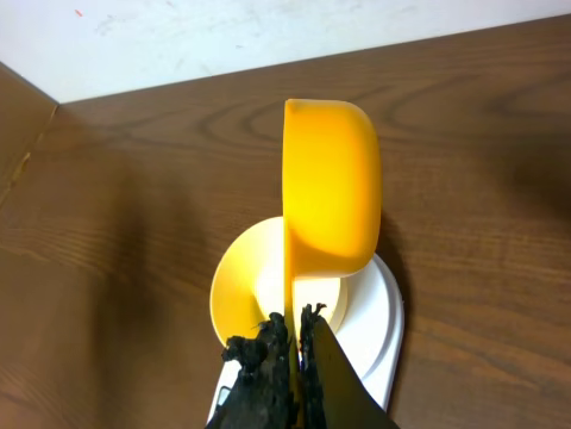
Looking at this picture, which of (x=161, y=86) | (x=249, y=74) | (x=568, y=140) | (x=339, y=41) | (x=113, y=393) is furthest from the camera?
(x=161, y=86)

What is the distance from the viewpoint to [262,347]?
0.09 meters

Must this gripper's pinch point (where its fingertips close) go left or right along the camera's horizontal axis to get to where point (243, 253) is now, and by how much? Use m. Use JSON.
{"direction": "left", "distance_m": 0.037}

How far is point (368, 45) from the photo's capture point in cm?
48.1

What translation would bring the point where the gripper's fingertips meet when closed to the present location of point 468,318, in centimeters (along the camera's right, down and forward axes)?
(14.4, 4.8, 20.8)

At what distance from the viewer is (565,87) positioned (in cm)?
34.4

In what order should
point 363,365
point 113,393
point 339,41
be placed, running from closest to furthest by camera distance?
point 363,365, point 113,393, point 339,41

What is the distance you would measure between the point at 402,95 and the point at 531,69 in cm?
12.2

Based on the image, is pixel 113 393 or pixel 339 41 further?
pixel 339 41

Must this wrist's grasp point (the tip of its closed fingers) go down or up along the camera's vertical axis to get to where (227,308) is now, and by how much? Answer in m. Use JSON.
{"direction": "down", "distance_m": 0.045}

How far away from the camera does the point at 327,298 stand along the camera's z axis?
0.928 feet

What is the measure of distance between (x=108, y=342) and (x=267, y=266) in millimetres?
266

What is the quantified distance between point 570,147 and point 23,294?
0.75m

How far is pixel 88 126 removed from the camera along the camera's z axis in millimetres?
764

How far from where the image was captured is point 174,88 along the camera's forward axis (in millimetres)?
666

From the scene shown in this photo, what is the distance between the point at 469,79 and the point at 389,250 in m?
0.20

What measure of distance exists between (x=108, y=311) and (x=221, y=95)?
348 millimetres

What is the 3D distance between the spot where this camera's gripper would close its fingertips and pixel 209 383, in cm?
33.2

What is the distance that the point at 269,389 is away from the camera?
68mm

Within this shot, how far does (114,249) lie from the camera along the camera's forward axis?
55.5cm

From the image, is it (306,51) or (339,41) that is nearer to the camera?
(339,41)

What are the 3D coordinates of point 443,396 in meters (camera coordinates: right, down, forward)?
(0.119, 0.136, 0.289)

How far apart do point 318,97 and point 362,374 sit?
33.4cm

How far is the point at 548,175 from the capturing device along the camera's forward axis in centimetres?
31.9

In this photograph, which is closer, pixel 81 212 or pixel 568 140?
pixel 568 140

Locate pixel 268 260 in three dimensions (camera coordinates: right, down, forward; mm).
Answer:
(-16, 42, 352)

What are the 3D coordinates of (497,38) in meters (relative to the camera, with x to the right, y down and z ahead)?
(0.221, -0.183, 0.398)
